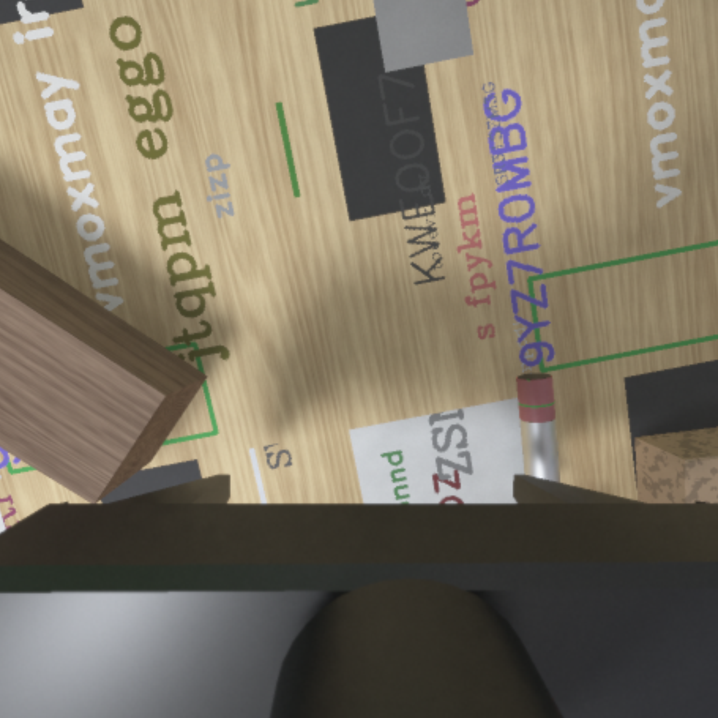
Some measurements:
Taking depth into account, what's the distance between the point at (109, 226) and the battery at (538, 425)? Round it. Reply in plain English.
Answer: I get 20 centimeters.
How far from the camera would you say the battery at (538, 425) is? Round it. Reply in plain English.
Answer: 16 centimeters from the camera.
what's the real distance the block at (37, 359) to the point at (193, 289)
Round it. Reply in plain English.
Answer: approx 6 centimeters
Depth ordering question: the block at (37, 359) in front of the point at (38, 682) relative to the camera? (Y/N)
Answer: N.
Depth reading at the point at (270, 371)? Round it. Reply in plain English.
Answer: Estimated at 17 centimeters.
Tell me how far into the scene the point at (3, 24) sits, measured from the camera. Round it. Reply in plain English.
Answer: The camera is 15 centimeters from the point at (3, 24).
